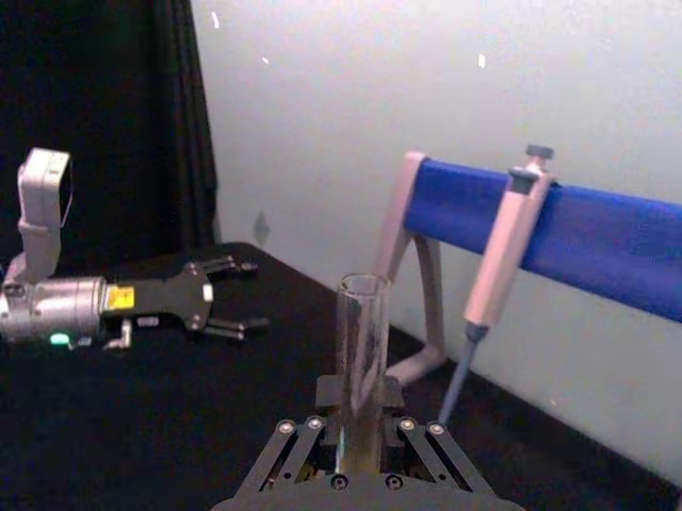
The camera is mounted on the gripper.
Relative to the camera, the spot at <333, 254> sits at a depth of 28 inches.
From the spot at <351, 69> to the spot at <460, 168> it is 12 inches.
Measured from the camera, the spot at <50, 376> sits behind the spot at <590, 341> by 3 inches.
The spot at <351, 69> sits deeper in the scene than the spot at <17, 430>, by 7 inches.
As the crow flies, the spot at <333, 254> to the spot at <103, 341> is 16 inches.
